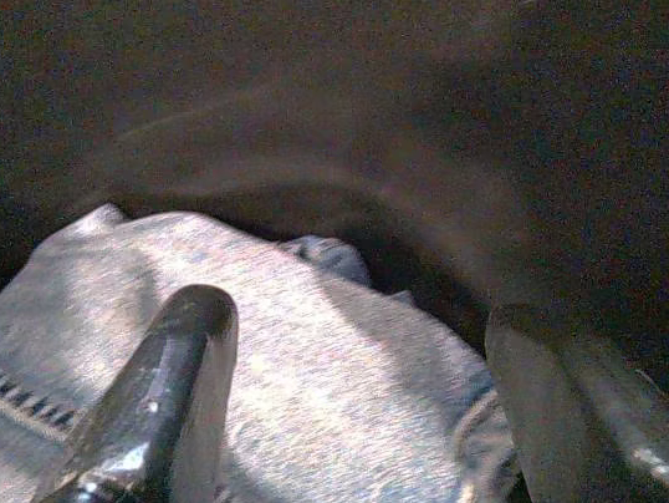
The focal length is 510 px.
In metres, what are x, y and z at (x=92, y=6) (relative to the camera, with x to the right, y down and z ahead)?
(-0.069, -0.070, 0.143)

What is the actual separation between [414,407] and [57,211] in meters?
0.17

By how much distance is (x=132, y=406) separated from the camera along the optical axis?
0.06 metres

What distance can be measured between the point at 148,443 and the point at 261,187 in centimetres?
14.5

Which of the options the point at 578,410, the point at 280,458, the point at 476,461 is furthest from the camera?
the point at 280,458

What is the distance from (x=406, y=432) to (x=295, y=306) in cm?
5.8

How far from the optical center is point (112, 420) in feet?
0.20

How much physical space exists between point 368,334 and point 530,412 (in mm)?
93

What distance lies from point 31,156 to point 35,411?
9.4cm

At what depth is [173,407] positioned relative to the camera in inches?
2.42

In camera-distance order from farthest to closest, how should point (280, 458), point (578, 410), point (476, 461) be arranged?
point (280, 458)
point (476, 461)
point (578, 410)

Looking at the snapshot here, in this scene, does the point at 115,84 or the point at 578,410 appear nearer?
the point at 578,410

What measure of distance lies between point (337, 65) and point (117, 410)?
0.11 m

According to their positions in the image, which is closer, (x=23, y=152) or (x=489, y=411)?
(x=489, y=411)

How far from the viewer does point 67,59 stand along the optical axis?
0.16 m

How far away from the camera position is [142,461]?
55 mm

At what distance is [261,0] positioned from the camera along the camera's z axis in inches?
5.28

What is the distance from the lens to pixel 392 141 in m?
0.16

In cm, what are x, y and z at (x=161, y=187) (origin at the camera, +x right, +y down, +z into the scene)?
(-7.1, -2.6, 20.6)

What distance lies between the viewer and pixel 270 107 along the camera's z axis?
0.17m

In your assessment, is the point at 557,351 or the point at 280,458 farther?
the point at 280,458

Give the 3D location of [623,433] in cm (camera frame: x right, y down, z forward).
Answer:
(3.5, 2.2, 6.2)

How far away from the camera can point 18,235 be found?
0.707 ft
